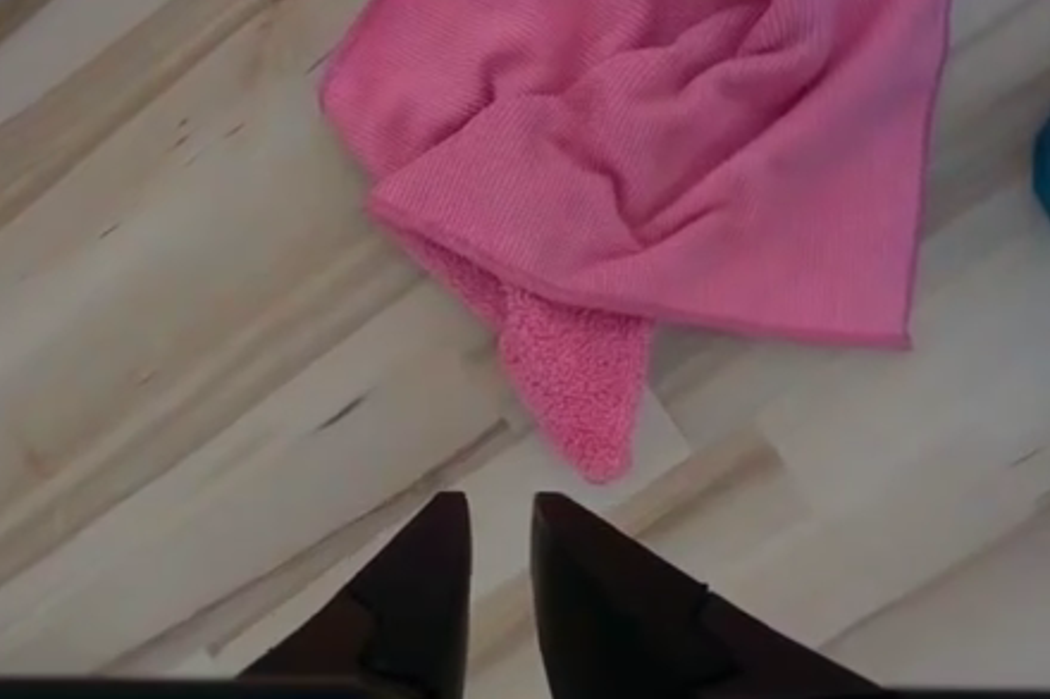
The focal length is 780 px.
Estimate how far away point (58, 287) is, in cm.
29.2
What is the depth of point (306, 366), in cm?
29.3
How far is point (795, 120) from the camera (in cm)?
25.8
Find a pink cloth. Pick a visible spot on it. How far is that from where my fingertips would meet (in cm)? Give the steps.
Where the fingertips would meet: at (502, 536), depth ~ 11.0 cm
Pink cloth: at (633, 130), depth ~ 25.7 cm
Ahead = object depth - fingertip depth = 25.7 - 11.0 = 14.7 cm
Right of the fingertips ~ 5.8 cm
Down from the fingertips ~ -10.9 cm
Straight-line distance = sqrt(ahead**2 + right**2 + down**2) = sqrt(14.7**2 + 5.8**2 + (-10.9)**2) = 19.2 cm
